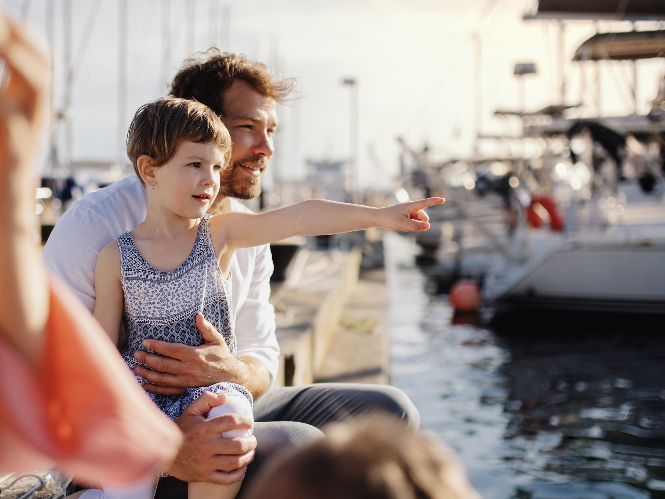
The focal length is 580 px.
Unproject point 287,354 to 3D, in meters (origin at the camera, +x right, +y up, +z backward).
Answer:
(-0.29, -0.66, -3.65)

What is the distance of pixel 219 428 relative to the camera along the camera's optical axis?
1.58 meters

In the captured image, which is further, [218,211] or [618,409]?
[618,409]

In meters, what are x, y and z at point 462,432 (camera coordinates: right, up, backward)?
(1.19, -1.68, -5.32)

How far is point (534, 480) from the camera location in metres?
4.34

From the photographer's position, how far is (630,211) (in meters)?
12.0

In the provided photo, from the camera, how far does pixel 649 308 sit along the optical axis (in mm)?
10416

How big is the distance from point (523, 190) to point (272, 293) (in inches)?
392

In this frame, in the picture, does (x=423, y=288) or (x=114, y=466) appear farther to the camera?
(x=423, y=288)

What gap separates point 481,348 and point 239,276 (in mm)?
7161

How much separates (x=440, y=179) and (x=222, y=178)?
35.6 feet

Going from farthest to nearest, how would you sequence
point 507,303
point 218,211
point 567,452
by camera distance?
1. point 507,303
2. point 567,452
3. point 218,211

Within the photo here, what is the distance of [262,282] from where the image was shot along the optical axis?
240 centimetres

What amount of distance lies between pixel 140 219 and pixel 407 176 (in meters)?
24.0

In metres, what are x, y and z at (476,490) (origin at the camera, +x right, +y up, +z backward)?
(1.04, -1.74, -4.18)

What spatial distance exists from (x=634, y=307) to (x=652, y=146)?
210 inches

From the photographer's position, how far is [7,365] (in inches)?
30.8

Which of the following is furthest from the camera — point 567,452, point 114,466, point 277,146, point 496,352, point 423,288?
point 277,146

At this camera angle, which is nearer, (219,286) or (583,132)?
(219,286)

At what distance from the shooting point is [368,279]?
13.8m

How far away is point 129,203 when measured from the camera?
2.17 metres

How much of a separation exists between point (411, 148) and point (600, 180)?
411 centimetres

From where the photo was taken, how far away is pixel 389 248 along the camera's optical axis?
33046 millimetres
